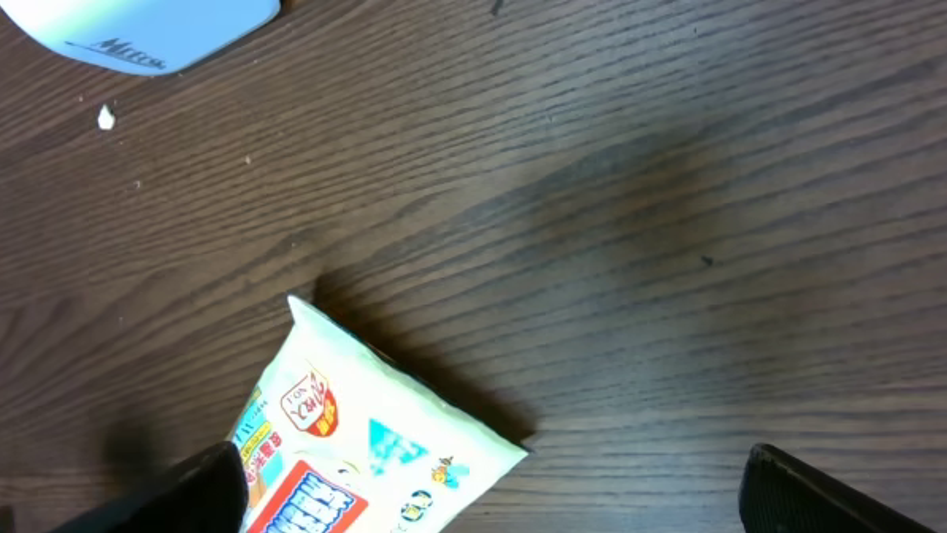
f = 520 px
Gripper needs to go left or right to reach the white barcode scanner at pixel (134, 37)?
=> Left.
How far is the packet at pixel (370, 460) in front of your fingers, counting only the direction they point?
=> 12.3 cm.
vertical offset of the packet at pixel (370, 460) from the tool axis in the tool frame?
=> 11.4 cm down.
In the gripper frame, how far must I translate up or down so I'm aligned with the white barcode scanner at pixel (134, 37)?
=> 7.6 cm up.
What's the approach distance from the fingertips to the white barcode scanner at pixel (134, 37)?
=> 16.3 cm.
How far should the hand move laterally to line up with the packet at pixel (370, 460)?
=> 6.0 cm to the left.
